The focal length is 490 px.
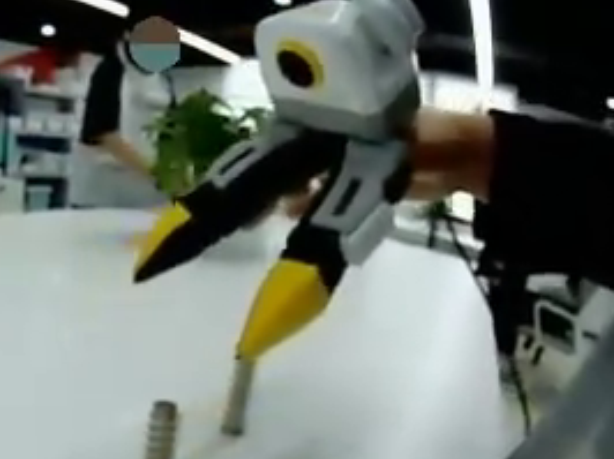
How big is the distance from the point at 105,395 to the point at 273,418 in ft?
0.409

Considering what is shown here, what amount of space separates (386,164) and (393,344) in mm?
380

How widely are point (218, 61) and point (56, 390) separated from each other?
5.482 m

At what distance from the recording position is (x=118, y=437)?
0.262 m

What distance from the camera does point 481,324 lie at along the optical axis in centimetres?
81.6

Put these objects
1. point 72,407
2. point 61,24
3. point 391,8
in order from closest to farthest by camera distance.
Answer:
point 391,8, point 72,407, point 61,24

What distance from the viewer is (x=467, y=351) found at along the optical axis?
2.045 feet

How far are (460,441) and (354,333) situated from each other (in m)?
0.257

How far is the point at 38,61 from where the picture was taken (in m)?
4.578

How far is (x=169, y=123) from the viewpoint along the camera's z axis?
97.3 centimetres

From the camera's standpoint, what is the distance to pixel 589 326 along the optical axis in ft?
11.265

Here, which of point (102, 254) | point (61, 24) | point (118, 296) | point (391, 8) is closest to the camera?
point (391, 8)

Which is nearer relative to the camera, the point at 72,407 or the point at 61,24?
the point at 72,407

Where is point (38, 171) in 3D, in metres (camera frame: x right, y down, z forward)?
(-2.451, -0.639, 4.077)

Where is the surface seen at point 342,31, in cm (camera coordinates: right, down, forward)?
(2.2, -9.5, 22.3)

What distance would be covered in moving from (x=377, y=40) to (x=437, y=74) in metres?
4.820

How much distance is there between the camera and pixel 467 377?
52.0cm

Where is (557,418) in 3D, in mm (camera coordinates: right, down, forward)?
(208, 130, 332)

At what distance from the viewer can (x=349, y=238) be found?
0.227 m

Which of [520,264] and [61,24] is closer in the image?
[520,264]

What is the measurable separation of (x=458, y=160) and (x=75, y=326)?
378 millimetres

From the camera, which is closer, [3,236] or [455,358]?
[455,358]

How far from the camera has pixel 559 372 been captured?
3291 millimetres
